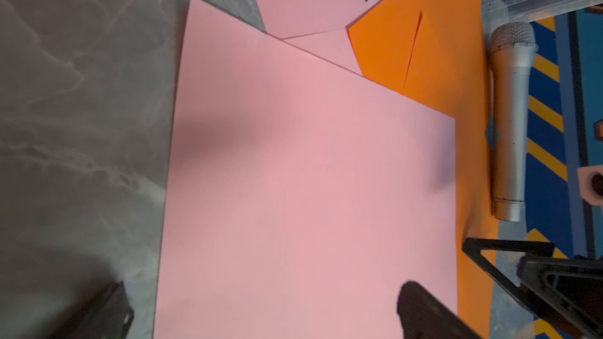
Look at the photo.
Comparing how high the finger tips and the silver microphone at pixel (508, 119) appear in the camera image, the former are lower.
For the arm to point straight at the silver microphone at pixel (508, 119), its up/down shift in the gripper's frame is 2.4in down.
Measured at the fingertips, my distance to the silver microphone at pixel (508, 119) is 16.6in.
